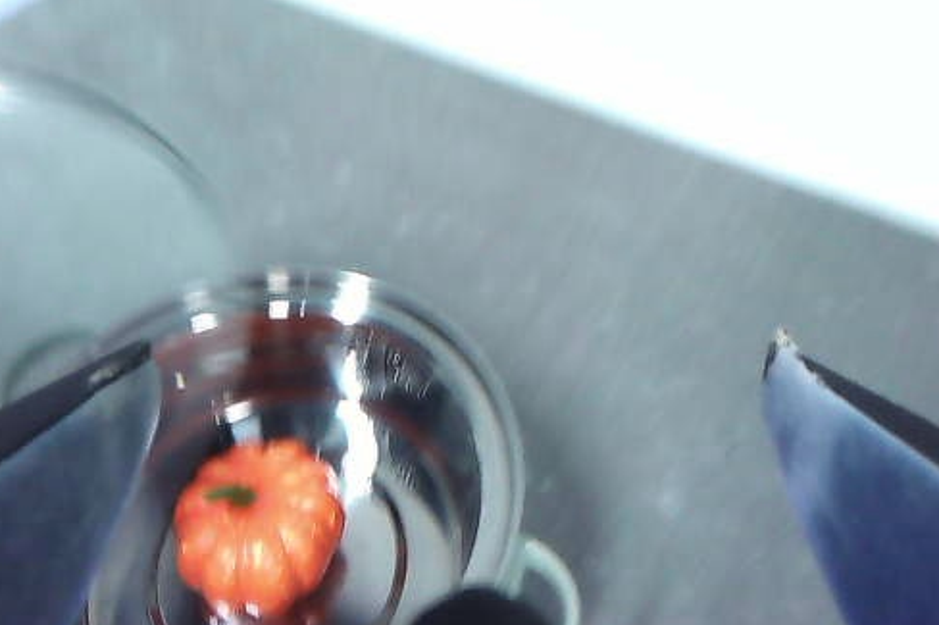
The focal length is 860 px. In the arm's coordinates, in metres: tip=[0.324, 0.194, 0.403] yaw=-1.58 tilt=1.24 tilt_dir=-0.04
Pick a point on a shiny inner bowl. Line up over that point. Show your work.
Shiny inner bowl: at (326, 362)
Where the gripper would land: below the picture
Offset right in the picture ≈ -0.049 m
Offset up in the picture ≈ 0.220 m
Picture right, in the arm's axes = (cos(yaw), sin(yaw)) = (cos(-1.58), sin(-1.58)) = (-0.009, -1.000)
Picture up, in the arm's axes = (-sin(yaw), cos(yaw)) = (1.000, -0.009)
Move = offset right × picture right + offset up × picture up = -0.049 × (-0.009, -1.000) + 0.220 × (1.000, -0.009) = (0.220, 0.047) m
Target = tip + move = (0.324, 0.194) + (0.220, 0.047) = (0.544, 0.241) m
Distance to move = √(0.220² + 0.047²) = 0.225 m
Already lined up (within 0.02 m)? 0.225 ≥ 0.02, so no
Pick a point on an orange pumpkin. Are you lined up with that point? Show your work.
Orange pumpkin: at (258, 516)
Where the gripper would land: below the picture
Offset right in the picture ≈ -0.069 m
Offset up in the picture ≈ 0.126 m
Picture right, in the arm's axes = (cos(yaw), sin(yaw)) = (cos(-1.58), sin(-1.58)) = (-0.009, -1.000)
Picture up, in the arm's axes = (-sin(yaw), cos(yaw)) = (1.000, -0.009)
Move = offset right × picture right + offset up × picture up = -0.069 × (-0.009, -1.000) + 0.126 × (1.000, -0.009) = (0.127, 0.068) m
Target = tip + move = (0.324, 0.194) + (0.127, 0.068) = (0.451, 0.262) m
Distance to move = √(0.127² + 0.068²) = 0.144 m
Lined up (within 0.02 m)? 0.144 ≥ 0.02, so no
